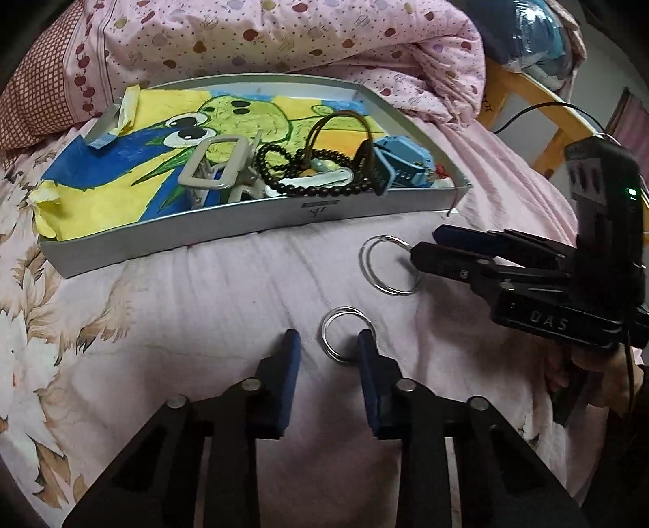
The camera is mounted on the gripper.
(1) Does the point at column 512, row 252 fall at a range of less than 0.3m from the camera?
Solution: yes
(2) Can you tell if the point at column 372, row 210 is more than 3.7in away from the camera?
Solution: yes
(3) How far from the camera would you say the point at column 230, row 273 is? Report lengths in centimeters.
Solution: roughly 12.9cm
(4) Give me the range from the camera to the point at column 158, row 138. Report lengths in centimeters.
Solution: roughly 17.9cm
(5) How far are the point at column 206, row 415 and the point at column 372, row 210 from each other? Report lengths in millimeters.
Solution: roughly 157mm
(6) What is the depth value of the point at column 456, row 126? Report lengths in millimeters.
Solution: roughly 341mm
